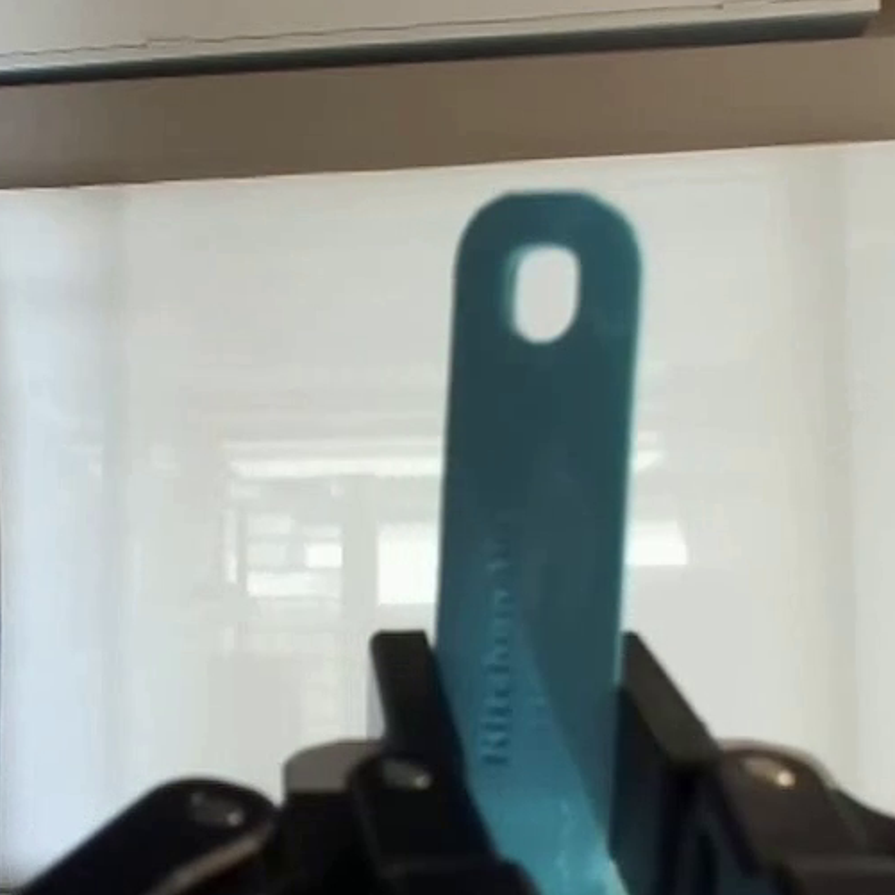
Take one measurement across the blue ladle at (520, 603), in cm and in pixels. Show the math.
Real span ≈ 2.2 cm
Edges: (438, 607), (620, 599)
Apparent span = √((620 - 438)² + (607 - 599)²) = 182 px
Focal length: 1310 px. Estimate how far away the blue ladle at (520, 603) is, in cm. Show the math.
Distance = focal length · real span / apparent span = 1310 · 2.2 / 182 = 15.8 cm
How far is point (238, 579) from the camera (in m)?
1.307
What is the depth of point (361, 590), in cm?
128.3
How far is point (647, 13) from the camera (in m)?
1.390
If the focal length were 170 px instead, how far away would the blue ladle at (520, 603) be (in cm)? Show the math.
Distance = focal length · real span / apparent span = 170 · 2.2 / 182 = 2.1 cm
